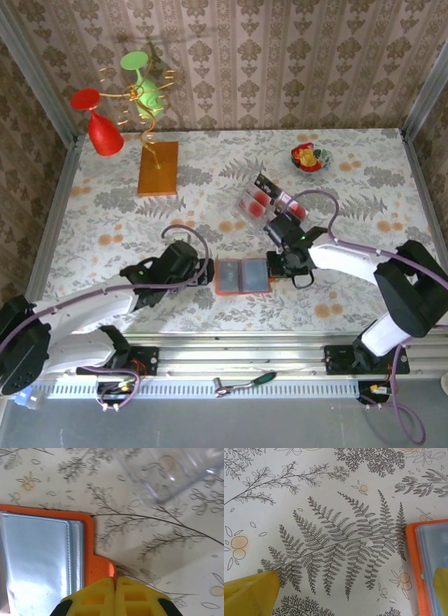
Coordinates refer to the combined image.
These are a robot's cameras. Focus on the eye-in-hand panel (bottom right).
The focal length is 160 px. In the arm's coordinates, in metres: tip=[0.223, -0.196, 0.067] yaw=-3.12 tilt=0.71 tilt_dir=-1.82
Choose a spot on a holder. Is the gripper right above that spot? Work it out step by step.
Holder: at (447, 544)
Going straight down, the gripper lands at: (342, 570)
Error right in the image ≈ 0.104 m
Error up in the image ≈ 0.023 m
Image right, in the arm's axes = (cos(yaw), sin(yaw)) = (cos(-3.12), sin(-3.12)) = (-1.000, -0.022)
Image up, in the arm's axes = (-sin(yaw), cos(yaw)) = (0.022, -1.000)
Move = error right × image right + error up × image up = 0.104 × (-1.000, -0.022) + 0.023 × (0.022, -1.000) = (-0.103, -0.025) m
New position = tip + move = (0.223, -0.196) + (-0.103, -0.025) = (0.120, -0.221) m
Distance to move = √((-0.103)² + (-0.025)²) = 0.106 m
Lined up (within 0.02 m)? 0.106 ≥ 0.02, so no
